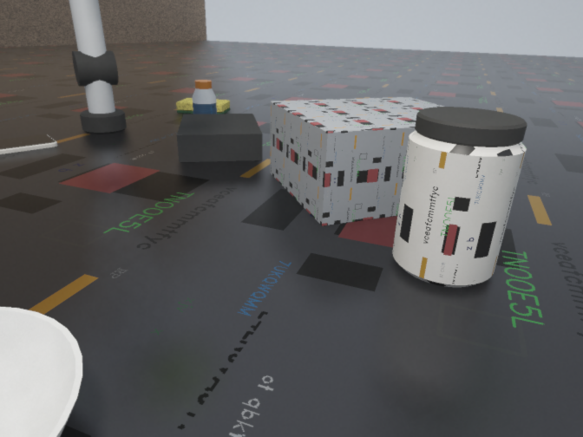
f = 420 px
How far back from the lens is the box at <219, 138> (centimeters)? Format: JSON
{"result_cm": 62.2}
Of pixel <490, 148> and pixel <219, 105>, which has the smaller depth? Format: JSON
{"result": "pixel <490, 148>"}
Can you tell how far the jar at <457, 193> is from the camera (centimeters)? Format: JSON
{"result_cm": 30.5}
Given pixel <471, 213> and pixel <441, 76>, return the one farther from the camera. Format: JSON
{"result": "pixel <441, 76>"}
